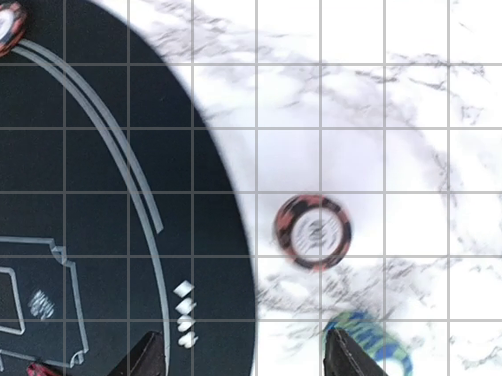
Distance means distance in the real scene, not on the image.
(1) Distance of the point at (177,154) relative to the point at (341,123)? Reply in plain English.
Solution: The point at (177,154) lies at a distance from the point at (341,123) of about 9.5 centimeters.
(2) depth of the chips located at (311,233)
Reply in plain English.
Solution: The distance between the lens and the chips located at (311,233) is 15.3 centimeters.
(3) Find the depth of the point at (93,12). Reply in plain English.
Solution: Along the camera's viewing axis, the point at (93,12) is 15.7 centimeters out.
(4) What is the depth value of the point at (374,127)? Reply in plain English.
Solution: Measured from the camera, the point at (374,127) is 17.4 centimeters away.
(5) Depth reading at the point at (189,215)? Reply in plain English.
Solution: The distance from the camera to the point at (189,215) comes out to 16.2 centimeters.
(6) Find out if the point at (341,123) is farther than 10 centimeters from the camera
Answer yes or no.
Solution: yes
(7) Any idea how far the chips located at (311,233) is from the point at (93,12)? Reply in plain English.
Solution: Taking depth into account, the chips located at (311,233) and the point at (93,12) are 19.0 centimeters apart.
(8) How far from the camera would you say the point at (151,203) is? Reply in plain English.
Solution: The camera sees the point at (151,203) at a depth of 16.0 centimeters.
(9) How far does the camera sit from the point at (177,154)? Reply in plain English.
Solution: The camera sees the point at (177,154) at a depth of 16.1 centimeters.
